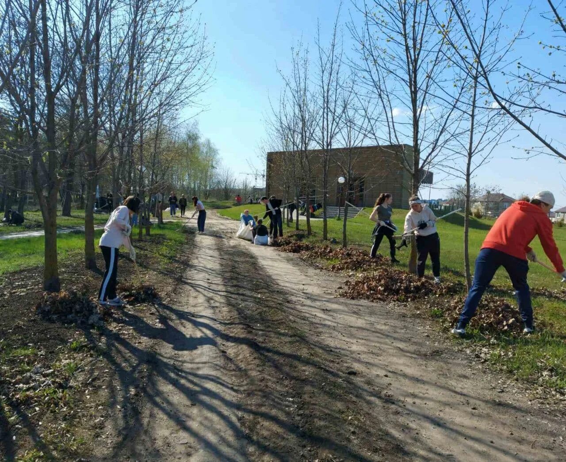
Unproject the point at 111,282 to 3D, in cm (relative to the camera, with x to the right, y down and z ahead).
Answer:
(-257, 77, 675)

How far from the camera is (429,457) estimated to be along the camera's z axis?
10.2ft

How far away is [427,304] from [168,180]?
16.4 m

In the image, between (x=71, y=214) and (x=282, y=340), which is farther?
(x=71, y=214)

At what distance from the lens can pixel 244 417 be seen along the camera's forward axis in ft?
11.9

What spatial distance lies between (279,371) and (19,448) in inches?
88.7

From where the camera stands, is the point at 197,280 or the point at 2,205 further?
the point at 2,205

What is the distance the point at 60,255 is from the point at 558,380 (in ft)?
36.1

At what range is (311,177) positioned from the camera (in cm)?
2058

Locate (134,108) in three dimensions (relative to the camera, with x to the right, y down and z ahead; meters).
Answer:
(-2.81, -2.32, 8.52)

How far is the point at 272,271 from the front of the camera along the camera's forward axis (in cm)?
1062

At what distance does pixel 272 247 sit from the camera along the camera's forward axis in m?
15.9

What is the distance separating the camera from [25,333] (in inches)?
214

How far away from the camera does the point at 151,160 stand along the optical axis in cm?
1611

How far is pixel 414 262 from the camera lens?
9.48m

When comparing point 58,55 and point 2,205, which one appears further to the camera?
point 2,205

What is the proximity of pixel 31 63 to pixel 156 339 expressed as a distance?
4228 mm

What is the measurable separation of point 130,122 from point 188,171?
41.3m

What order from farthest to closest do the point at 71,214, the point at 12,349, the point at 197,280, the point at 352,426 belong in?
the point at 71,214 → the point at 197,280 → the point at 12,349 → the point at 352,426

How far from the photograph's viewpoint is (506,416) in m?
3.78

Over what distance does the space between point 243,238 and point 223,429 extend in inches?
584

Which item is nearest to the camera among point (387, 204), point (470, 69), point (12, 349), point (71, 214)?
point (12, 349)

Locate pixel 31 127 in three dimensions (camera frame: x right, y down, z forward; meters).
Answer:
(-3.72, -1.53, 6.64)
